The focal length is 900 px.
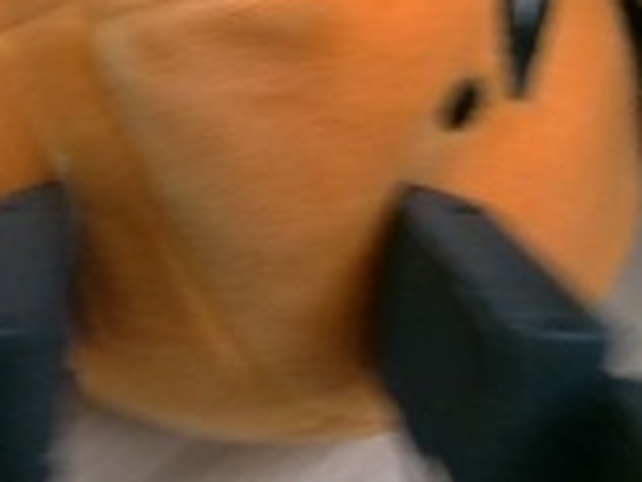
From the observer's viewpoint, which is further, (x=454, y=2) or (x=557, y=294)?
(x=454, y=2)

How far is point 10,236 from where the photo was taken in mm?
84

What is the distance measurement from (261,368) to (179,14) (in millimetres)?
40

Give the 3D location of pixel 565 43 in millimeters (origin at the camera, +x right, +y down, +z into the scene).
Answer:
(34, -29, 136)

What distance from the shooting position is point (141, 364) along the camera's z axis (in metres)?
0.10

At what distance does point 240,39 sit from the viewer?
85 millimetres

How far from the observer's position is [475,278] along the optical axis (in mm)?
83

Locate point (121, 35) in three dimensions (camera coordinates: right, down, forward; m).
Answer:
(-0.019, -0.020, 0.083)

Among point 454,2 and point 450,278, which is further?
point 454,2

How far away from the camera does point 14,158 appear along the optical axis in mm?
94

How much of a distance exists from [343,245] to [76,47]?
3.5 centimetres

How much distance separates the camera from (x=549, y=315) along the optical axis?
0.08m

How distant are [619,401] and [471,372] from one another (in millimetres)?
12

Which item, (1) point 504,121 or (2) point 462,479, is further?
(1) point 504,121

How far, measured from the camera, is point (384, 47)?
3.60 inches

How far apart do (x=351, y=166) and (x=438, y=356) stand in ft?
0.07

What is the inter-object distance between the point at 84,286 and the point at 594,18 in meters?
0.09

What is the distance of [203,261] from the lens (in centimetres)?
9.3

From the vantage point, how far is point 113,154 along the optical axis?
9.0 centimetres

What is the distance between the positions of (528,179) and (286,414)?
0.135ft

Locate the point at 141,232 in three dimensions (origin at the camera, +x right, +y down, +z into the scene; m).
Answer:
(-0.019, -0.001, 0.093)
